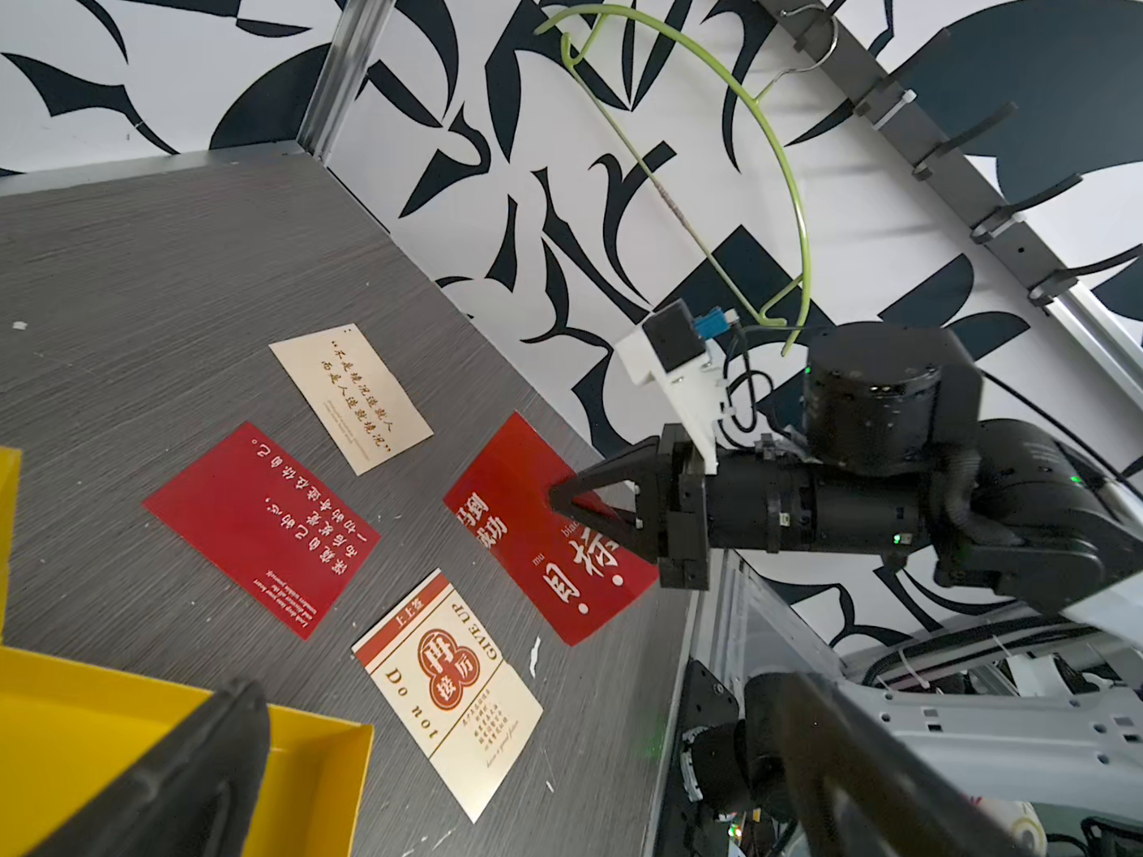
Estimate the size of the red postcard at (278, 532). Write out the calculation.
True size: about 14.2 cm
Endpoints: (195, 462), (344, 587)
Apparent size = sqrt((344 - 195)^2 + (587 - 462)^2) = 194 px
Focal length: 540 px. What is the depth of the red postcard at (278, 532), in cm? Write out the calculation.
Depth = focal length * true size / apparent size = 540 * 14.2 / 194 = 39.5 cm
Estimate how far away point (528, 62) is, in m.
0.62
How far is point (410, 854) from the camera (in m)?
0.35
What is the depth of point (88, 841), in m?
0.07
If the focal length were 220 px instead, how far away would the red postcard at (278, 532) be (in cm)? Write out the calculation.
Depth = focal length * true size / apparent size = 220 * 14.2 / 194 = 16.1 cm
